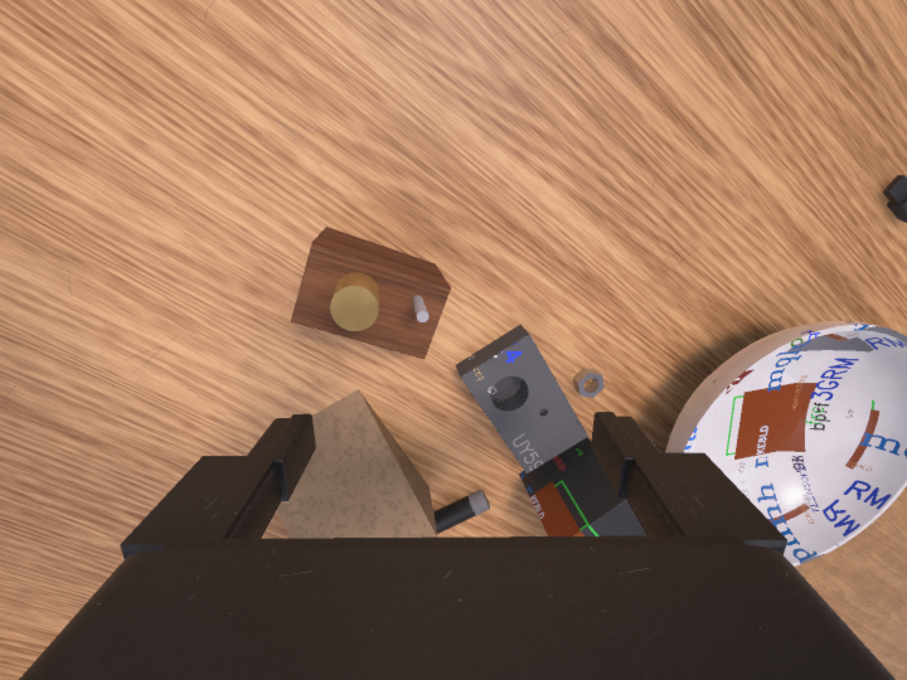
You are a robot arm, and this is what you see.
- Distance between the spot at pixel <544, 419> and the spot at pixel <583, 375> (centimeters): 3.7
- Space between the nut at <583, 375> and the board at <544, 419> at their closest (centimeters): 0.9
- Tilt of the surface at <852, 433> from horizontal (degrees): 40
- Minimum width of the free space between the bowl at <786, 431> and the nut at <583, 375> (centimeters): 4.7
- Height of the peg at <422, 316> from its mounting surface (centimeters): 2.4
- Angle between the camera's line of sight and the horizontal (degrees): 68
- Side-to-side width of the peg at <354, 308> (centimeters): 1.8
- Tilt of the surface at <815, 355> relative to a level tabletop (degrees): 32
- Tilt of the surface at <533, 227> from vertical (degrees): 90
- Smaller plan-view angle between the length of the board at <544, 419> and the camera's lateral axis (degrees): 59
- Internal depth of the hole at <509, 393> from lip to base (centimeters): 1.5
